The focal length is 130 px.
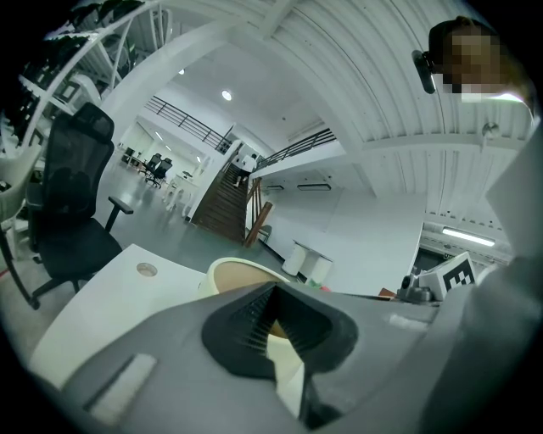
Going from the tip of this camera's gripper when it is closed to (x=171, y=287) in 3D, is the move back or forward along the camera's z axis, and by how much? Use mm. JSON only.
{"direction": "forward", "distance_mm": 141}

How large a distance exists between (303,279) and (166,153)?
588.7 centimetres

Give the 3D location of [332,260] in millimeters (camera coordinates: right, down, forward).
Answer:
(1092, 765, 2159)

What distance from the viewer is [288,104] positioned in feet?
11.50

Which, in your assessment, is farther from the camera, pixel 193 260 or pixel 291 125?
pixel 291 125

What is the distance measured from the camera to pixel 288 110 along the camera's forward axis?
3784 mm

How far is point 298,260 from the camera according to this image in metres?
2.61

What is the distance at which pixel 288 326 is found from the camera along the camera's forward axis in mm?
82

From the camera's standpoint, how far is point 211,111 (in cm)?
406.9

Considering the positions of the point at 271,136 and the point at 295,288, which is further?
the point at 271,136

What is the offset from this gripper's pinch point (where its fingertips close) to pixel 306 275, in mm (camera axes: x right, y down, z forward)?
(726, 1173, 2458)

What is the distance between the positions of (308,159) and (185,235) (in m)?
2.69

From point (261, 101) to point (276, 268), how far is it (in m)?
5.58

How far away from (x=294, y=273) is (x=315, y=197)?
83.32 inches

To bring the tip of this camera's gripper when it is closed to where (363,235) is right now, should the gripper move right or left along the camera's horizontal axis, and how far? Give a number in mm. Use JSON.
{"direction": "right", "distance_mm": 1735}

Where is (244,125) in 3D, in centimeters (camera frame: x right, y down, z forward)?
(-118.8, -401.1, 472.4)

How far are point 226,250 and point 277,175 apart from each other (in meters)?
2.74

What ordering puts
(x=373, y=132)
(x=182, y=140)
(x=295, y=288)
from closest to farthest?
(x=295, y=288)
(x=373, y=132)
(x=182, y=140)

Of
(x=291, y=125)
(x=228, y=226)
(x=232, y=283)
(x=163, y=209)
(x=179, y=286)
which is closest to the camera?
(x=232, y=283)

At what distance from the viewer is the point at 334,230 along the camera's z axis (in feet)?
8.70

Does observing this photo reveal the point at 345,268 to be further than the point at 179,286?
Yes

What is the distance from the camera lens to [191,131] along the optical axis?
394.0 cm

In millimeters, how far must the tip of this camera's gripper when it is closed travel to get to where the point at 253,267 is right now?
138

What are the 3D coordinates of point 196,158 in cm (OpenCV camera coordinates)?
(-289.1, -229.2, 419.3)

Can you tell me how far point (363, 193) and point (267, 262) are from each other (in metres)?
2.62

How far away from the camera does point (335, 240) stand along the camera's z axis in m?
2.54

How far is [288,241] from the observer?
3546 mm
